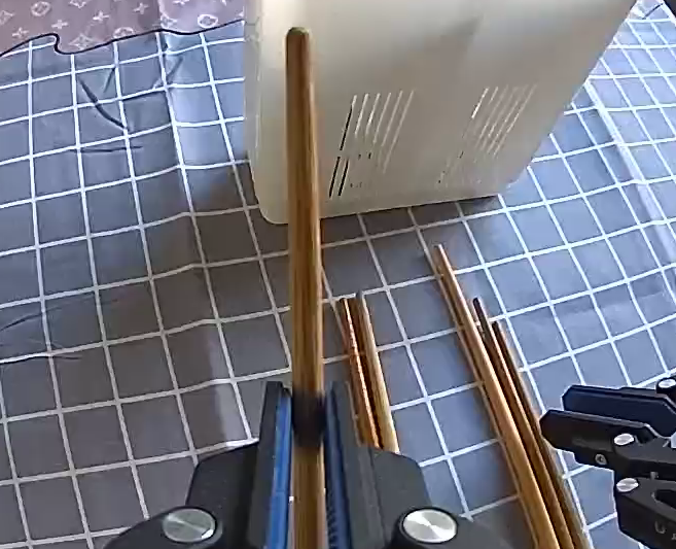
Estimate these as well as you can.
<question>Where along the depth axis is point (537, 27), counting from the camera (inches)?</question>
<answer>The depth is 7.9 in.</answer>
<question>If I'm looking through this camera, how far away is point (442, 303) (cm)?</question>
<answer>Point (442, 303) sits about 29.7 cm away.</answer>
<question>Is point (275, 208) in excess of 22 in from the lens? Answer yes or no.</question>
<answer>no</answer>
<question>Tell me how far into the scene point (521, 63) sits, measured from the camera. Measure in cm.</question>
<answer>22.0 cm or so.</answer>
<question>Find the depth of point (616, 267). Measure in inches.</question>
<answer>Maybe 12.6 in.</answer>
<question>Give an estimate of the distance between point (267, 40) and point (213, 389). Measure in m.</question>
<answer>Straight line: 0.147 m.</answer>
